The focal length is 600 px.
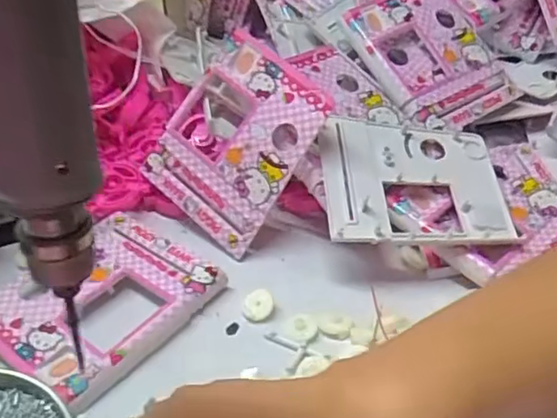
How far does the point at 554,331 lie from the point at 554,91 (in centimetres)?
36.6

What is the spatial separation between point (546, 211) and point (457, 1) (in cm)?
23.2

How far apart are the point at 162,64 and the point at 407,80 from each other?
227mm

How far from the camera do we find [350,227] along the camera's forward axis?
422 millimetres

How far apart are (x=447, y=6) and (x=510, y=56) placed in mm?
93

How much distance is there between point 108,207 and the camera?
48.5cm

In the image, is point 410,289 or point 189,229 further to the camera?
point 189,229

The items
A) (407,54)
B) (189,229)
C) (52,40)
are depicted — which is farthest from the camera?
(407,54)

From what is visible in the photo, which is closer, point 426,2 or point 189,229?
point 189,229

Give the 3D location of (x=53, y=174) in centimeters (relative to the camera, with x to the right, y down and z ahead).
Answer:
(-6.5, -1.0, 17.2)

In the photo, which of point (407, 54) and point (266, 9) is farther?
point (266, 9)

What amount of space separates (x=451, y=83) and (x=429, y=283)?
0.191m

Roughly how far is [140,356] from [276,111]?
0.659ft

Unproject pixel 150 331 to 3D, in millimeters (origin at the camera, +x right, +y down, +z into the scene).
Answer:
(-82, 79, 382)

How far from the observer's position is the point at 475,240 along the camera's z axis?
427 millimetres

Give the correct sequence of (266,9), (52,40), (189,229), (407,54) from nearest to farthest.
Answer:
(52,40)
(189,229)
(407,54)
(266,9)

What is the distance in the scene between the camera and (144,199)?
0.508 metres

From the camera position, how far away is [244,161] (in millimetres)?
458

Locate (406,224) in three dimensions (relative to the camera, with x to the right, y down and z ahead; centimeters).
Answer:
(9.8, 1.2, 45.4)

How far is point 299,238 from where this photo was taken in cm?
48.3

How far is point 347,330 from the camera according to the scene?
401 mm

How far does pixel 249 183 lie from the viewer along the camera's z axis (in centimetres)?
45.7

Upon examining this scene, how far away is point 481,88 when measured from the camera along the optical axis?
53.8 cm
